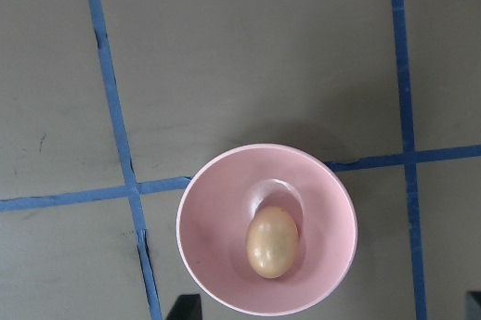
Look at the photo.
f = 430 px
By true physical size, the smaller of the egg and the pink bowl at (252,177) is the egg.
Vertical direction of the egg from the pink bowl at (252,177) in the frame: down
